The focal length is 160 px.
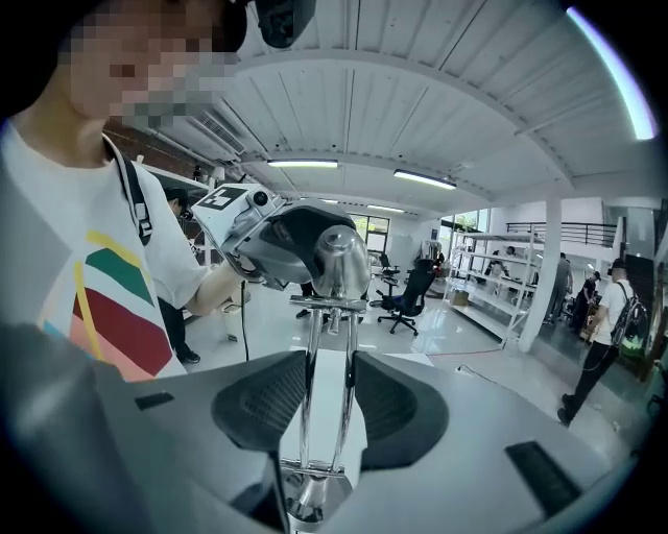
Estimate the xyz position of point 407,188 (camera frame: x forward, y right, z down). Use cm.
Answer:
(330.2, 184.1, -204.4)

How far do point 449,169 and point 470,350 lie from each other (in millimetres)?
3024

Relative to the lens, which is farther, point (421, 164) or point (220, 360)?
point (421, 164)

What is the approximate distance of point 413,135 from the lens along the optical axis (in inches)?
63.31

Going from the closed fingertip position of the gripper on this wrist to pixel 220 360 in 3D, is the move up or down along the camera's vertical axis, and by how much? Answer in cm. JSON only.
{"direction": "down", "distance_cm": 78.3}

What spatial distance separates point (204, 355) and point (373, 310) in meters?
2.662

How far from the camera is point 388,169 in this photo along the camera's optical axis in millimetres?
2481

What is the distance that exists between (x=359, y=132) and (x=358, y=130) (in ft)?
0.144

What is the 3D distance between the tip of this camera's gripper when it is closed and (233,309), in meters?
1.779

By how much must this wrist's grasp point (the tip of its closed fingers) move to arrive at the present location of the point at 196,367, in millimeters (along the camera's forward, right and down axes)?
(947, -1214, 807)

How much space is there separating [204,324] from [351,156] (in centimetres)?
350.1

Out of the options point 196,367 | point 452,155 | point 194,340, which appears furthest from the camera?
point 452,155

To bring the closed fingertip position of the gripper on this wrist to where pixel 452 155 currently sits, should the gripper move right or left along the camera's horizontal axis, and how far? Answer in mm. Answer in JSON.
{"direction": "right", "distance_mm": 1909}

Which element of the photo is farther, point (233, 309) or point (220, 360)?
point (233, 309)

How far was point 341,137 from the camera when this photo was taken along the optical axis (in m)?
1.969

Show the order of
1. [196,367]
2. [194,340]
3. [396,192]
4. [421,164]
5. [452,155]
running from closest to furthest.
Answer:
[196,367] < [194,340] < [452,155] < [421,164] < [396,192]

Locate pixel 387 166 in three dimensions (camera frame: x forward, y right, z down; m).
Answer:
(2.463, 1.037, -1.951)

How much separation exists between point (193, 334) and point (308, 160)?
294.2 cm

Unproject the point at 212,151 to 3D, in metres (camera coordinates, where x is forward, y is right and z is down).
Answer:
(1.757, -1.847, -1.907)

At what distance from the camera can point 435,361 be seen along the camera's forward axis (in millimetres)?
1559

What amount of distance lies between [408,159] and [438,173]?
0.748 metres

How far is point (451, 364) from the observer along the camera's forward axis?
1.478m

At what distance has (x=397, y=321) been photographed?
7.365 ft

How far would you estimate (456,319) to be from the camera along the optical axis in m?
2.641

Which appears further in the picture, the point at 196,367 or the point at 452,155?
the point at 452,155

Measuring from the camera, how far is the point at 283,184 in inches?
154.47

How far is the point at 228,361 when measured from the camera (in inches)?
48.98
